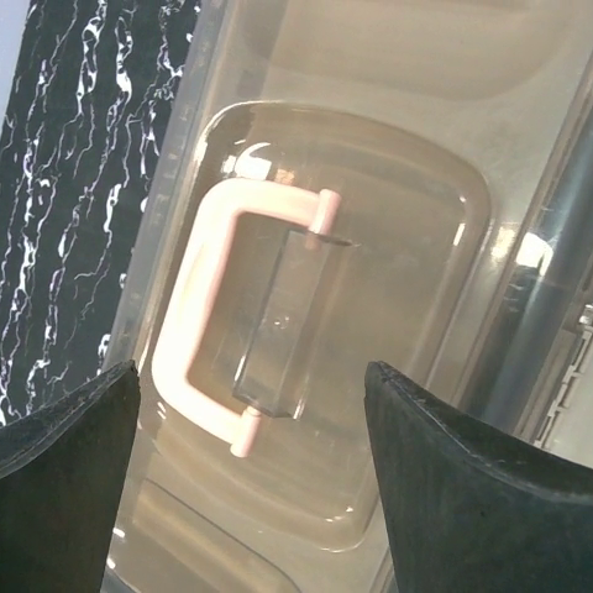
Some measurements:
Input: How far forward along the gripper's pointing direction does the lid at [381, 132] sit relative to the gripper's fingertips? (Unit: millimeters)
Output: 100 mm.
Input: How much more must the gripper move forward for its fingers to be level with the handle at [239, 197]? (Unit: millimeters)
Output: 103 mm.
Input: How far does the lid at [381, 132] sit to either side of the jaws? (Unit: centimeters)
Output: Right 5.1 cm.
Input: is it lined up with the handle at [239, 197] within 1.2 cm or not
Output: No.
